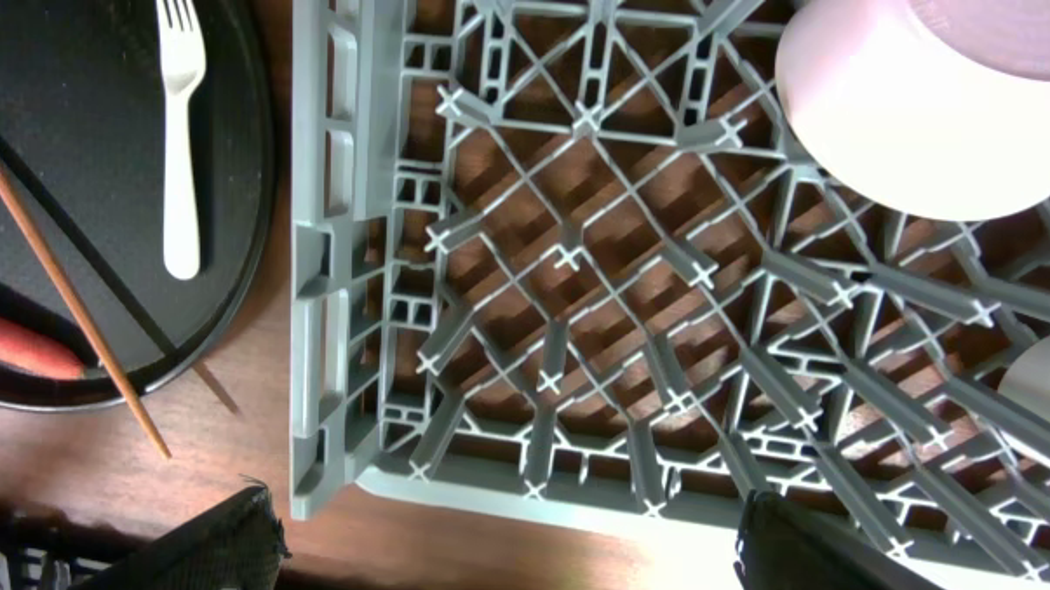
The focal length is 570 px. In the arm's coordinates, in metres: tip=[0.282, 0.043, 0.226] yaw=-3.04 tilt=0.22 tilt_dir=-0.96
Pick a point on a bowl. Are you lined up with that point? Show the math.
Bowl: at (934, 87)
Spot straight below the gripper: (557, 277)
Gap right in the image ~ 0.120 m
Gap up in the image ~ 0.084 m
Image right, in the arm's axes = (cos(yaw), sin(yaw)) = (cos(-3.04), sin(-3.04)) = (-0.995, -0.101)
Image up, in the arm's axes = (-sin(yaw), cos(yaw)) = (0.101, -0.995)
Move = gap right * image right + gap up * image up = 0.120 * (-0.995, -0.101) + 0.084 * (0.101, -0.995) = (-0.111, -0.096) m
New position = tip + move = (0.282, 0.043) + (-0.111, -0.096) = (0.171, -0.053) m
Distance to move = sqrt((-0.111)**2 + (-0.096)**2) = 0.147 m
Lined up (within 0.02 m)? 0.147 >= 0.02, so no
